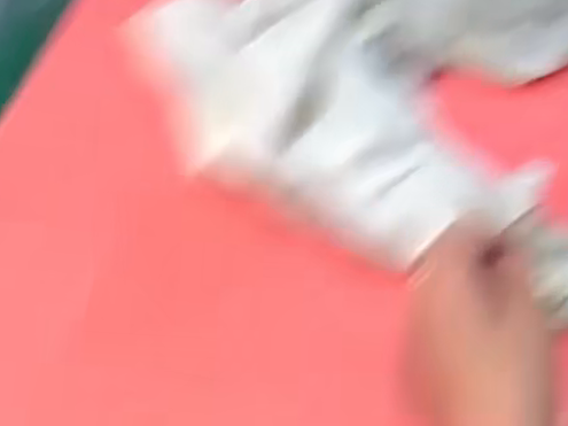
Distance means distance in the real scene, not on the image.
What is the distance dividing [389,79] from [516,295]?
0.163m

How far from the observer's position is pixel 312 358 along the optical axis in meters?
0.442

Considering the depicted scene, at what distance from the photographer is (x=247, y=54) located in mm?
516

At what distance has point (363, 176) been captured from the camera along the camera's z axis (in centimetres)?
44.0

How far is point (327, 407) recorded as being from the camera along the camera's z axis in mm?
438

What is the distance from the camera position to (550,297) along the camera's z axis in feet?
1.336

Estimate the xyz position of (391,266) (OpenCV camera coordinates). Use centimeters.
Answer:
(6.0, 3.0, 43.8)

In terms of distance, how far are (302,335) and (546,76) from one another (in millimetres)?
249

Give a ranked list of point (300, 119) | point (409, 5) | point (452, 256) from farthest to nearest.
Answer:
point (409, 5) > point (300, 119) > point (452, 256)

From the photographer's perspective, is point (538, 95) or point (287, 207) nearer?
point (287, 207)

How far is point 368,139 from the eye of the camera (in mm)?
449

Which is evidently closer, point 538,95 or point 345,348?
point 345,348

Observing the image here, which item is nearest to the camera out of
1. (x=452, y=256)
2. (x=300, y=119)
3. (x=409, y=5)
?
(x=452, y=256)

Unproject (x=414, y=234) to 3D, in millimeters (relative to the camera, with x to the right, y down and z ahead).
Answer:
(72, 12, 437)

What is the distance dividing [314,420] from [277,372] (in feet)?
0.112

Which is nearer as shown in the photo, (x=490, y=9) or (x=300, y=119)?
(x=300, y=119)

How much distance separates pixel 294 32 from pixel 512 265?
206 millimetres

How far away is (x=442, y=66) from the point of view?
1.717 feet

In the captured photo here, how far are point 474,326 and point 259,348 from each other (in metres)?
0.119

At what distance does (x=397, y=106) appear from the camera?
482 mm

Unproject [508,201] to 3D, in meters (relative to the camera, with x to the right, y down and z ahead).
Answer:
(0.127, -0.007, 0.443)

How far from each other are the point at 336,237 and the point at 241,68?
5.26 inches

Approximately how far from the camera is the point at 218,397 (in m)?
0.440
